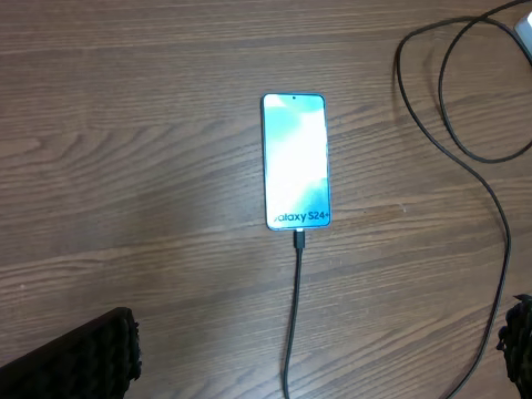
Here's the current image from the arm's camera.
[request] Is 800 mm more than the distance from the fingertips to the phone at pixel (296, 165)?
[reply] Yes.
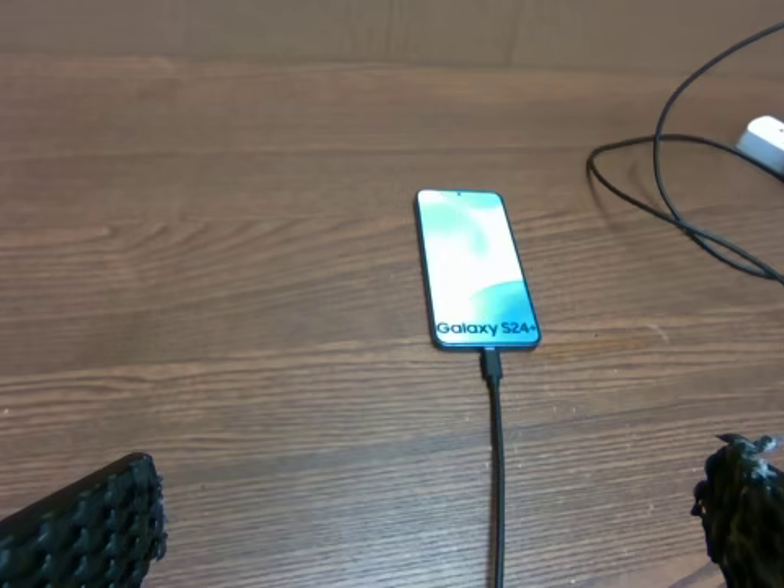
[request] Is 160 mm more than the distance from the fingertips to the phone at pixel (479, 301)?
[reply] No.
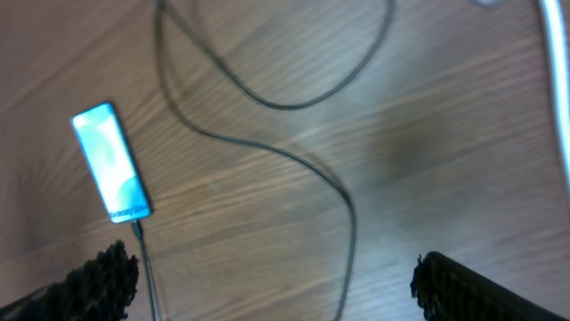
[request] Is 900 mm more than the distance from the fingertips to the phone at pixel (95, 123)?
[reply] Yes.
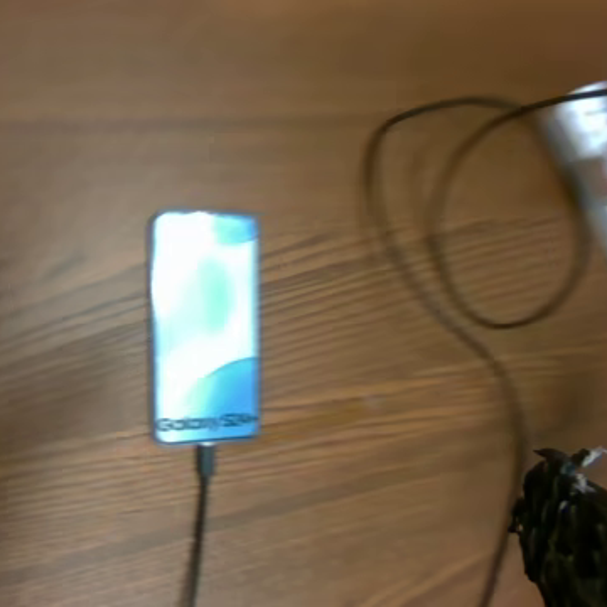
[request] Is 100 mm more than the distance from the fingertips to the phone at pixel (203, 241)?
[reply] No.
